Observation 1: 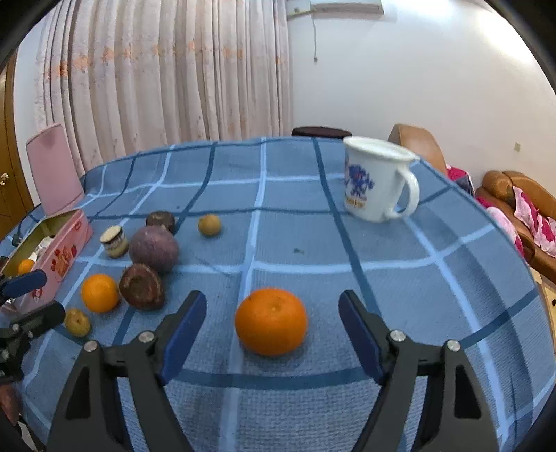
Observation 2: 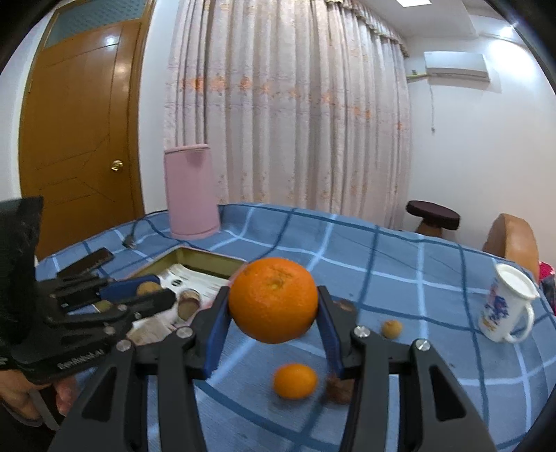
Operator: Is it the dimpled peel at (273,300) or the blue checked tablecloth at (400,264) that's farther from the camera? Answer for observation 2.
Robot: blue checked tablecloth
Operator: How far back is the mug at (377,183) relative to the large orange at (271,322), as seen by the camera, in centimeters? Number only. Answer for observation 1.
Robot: 10.7
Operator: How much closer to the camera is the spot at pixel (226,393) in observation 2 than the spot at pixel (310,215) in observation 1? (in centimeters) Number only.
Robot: 10.6
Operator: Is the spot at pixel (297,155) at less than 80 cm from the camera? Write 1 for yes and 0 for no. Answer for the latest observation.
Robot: 0
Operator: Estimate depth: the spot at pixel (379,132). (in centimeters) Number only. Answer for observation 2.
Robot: 169.5
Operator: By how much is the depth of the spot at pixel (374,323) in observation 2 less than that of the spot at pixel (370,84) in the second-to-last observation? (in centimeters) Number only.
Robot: 141.2
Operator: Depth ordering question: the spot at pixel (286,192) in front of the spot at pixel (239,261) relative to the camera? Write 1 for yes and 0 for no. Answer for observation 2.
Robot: 0
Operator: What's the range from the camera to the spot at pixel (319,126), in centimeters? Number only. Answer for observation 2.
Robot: 130.5
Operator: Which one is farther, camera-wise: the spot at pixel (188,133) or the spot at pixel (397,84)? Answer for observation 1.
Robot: spot at pixel (397,84)
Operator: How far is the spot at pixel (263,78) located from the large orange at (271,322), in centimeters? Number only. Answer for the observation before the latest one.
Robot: 226.8
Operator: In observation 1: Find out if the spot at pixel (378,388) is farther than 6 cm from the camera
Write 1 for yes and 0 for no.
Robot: 1
